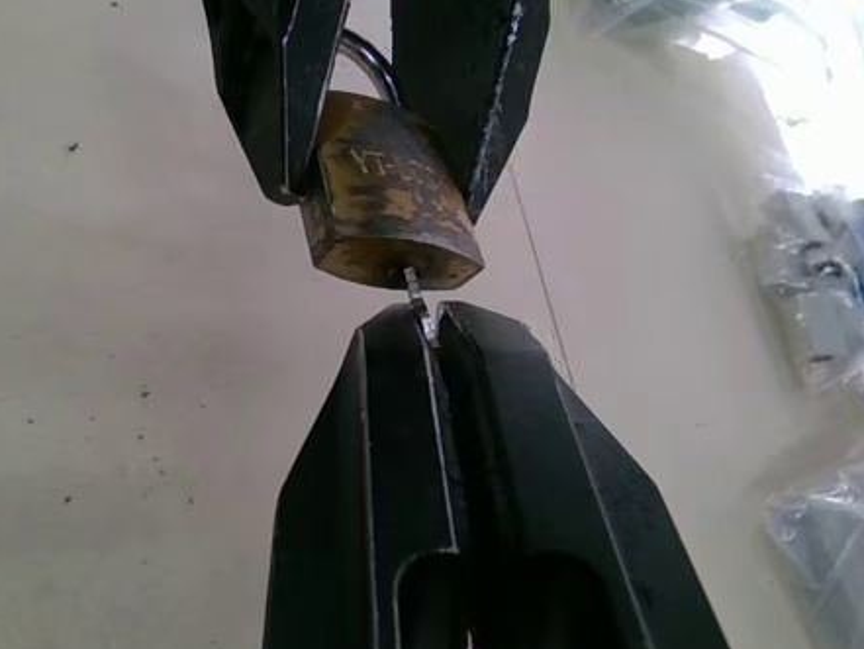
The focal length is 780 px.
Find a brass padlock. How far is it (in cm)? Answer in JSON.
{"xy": [384, 208], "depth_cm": 9.2}
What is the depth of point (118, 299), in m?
0.18
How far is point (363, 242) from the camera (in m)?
0.09
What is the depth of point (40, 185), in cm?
18.2
